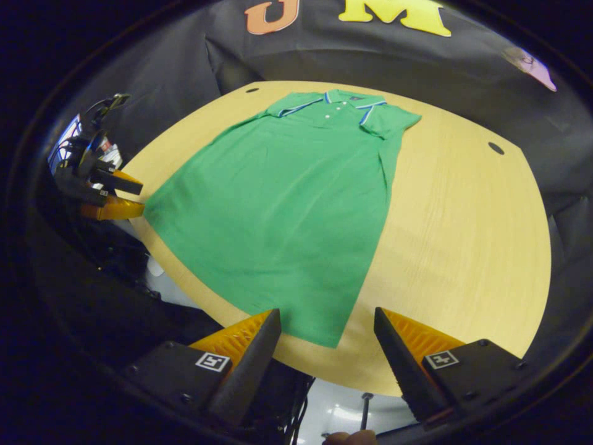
Estimate how far the surface at (444, 139) lies from the shirt at (292, 191) in the physical scene. Use inches. Answer: Close to 14.2 in.
how far away is the shirt at (292, 191) from the camera in this shot
Use inches. Answer: The shirt at (292, 191) sits about 10.4 in away.
Which is further off, the surface at (301, 143) or the surface at (240, 283)? Answer: The surface at (301, 143) is further.
How far does the camera sit from the surface at (179, 135)? Use inches. Answer: 19.3 in, roughly.
